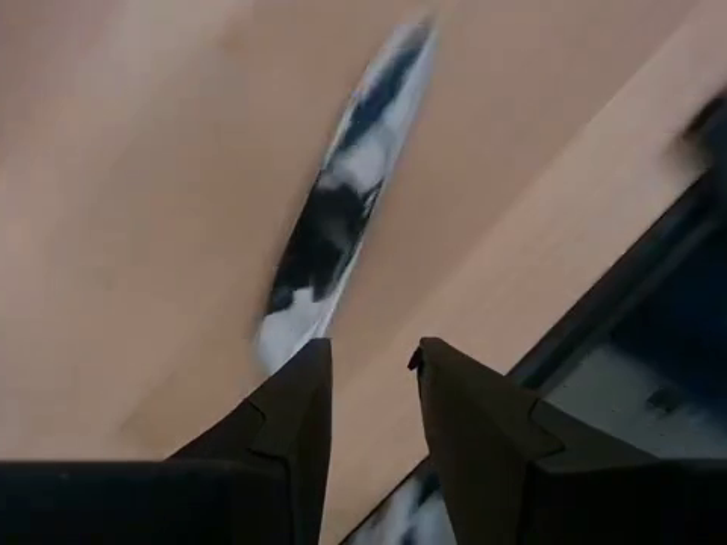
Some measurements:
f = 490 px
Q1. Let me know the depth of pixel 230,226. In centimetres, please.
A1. 13.4 centimetres

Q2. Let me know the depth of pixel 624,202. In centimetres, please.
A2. 16.5 centimetres

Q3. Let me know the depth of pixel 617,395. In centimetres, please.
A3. 18.6 centimetres

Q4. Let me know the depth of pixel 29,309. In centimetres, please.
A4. 12.5 centimetres

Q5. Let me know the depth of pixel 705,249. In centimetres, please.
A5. 17.3 centimetres

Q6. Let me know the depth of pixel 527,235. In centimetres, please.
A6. 16.0 centimetres

